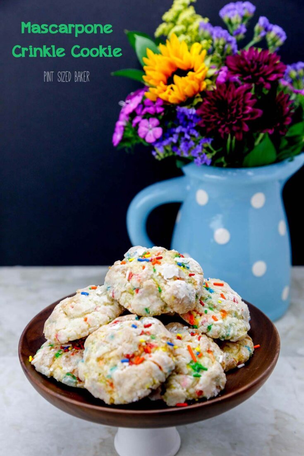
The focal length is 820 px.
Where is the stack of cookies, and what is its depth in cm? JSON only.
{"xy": [145, 337], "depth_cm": 62.3}
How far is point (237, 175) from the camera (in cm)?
82.4
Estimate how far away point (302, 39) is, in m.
0.93
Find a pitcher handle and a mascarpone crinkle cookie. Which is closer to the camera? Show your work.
Pitcher handle: pixel (149, 204), depth: about 90.0 cm
Mascarpone crinkle cookie: pixel (154, 281), depth: about 65.3 cm
Comparison: 65.3 < 90.0
Closer: mascarpone crinkle cookie
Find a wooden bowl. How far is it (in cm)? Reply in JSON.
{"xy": [149, 407], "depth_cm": 61.0}
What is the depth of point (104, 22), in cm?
92.1
